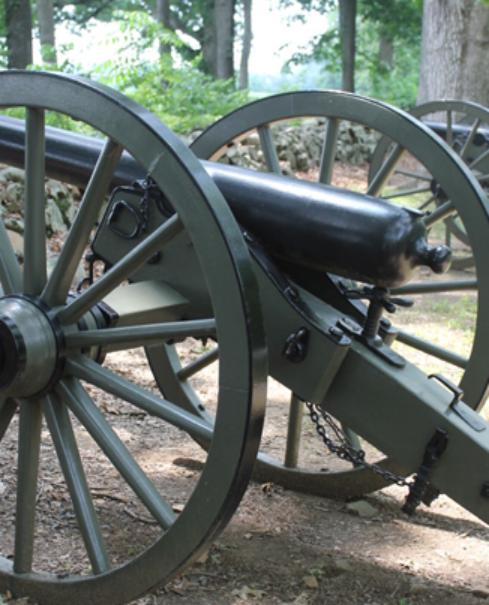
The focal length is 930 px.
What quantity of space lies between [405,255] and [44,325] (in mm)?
1021

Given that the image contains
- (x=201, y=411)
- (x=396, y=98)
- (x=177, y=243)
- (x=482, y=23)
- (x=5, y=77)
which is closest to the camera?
(x=5, y=77)

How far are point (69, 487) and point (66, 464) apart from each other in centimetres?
6

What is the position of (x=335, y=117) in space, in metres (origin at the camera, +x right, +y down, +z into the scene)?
(0.33, -0.67, 3.38)

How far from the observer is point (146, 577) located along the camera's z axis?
2.33m

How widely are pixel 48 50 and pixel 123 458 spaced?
955cm

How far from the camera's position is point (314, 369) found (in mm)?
2670

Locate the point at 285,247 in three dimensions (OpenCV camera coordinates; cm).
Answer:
(12, -17, 282)

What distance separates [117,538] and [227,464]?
45.0 inches

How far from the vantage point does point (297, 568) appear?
304 cm

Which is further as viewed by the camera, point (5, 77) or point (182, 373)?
point (182, 373)

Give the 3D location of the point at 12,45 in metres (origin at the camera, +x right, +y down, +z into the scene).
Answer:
(-3.42, -3.79, 13.56)

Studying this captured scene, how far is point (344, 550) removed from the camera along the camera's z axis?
3.21 metres

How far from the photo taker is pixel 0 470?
12.2 ft

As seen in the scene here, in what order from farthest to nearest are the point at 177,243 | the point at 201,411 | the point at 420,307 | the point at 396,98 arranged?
the point at 396,98 → the point at 420,307 → the point at 201,411 → the point at 177,243

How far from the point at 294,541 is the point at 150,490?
3.29 ft

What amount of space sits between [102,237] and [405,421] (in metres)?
1.16

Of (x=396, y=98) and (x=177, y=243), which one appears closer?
(x=177, y=243)

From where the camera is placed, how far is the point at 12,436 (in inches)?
163

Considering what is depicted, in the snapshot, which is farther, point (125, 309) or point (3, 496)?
point (3, 496)

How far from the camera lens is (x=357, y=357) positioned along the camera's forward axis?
265 cm

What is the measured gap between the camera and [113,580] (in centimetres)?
239

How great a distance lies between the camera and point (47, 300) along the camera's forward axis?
258cm
